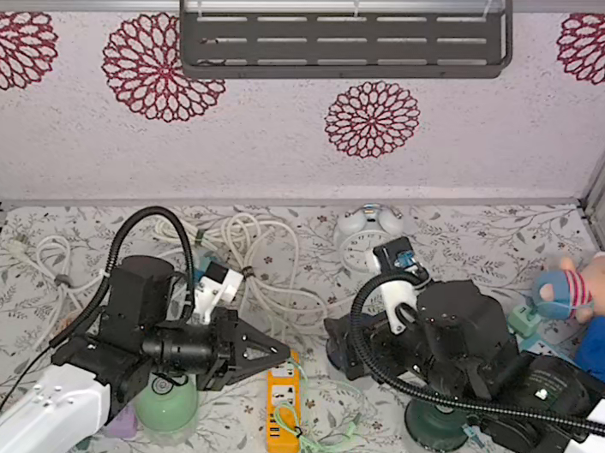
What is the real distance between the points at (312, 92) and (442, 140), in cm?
27.0
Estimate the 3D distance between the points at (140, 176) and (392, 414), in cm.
65.3
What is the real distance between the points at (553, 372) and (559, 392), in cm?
2.0
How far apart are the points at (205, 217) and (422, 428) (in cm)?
58.3
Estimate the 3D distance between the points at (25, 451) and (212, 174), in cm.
81.8
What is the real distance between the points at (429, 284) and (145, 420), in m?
0.47
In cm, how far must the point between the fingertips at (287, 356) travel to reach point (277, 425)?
18.5
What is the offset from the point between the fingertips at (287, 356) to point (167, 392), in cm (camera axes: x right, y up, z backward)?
-15.8, -6.3, -9.9
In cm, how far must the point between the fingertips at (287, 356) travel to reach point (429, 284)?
21.5
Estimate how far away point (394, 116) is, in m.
1.15
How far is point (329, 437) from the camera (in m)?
0.94
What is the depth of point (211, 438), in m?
0.94
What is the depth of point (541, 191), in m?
1.27
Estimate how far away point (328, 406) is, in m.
0.97
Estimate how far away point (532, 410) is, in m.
0.51
